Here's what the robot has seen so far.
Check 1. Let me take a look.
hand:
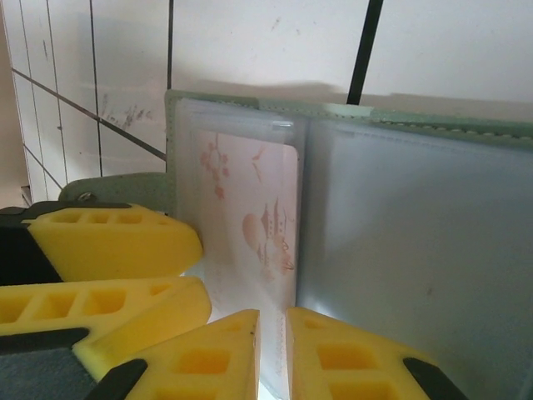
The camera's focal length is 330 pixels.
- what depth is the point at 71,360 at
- about 0.075 meters
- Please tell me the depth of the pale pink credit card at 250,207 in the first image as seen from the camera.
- about 0.110 meters
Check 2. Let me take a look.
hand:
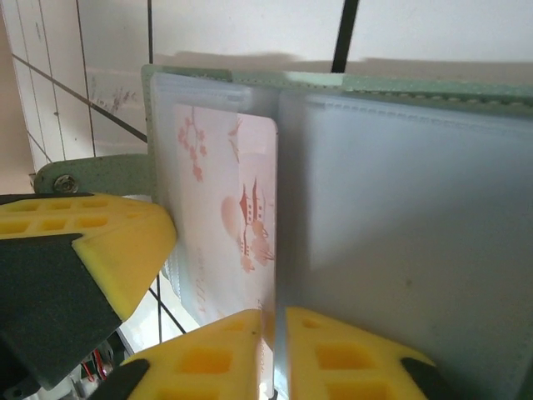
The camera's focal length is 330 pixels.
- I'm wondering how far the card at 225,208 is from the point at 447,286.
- about 0.062 meters
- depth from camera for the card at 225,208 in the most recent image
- about 0.100 meters
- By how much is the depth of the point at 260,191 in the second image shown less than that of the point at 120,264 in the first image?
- 0.047 meters
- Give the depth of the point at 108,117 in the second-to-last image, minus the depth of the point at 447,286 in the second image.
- 0.154 meters
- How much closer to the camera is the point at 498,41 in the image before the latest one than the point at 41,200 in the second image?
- 0.068 meters
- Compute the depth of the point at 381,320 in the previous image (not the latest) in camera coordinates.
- about 0.093 meters
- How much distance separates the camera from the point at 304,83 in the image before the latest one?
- about 0.099 meters
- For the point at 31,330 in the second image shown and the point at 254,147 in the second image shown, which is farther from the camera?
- the point at 31,330 in the second image shown
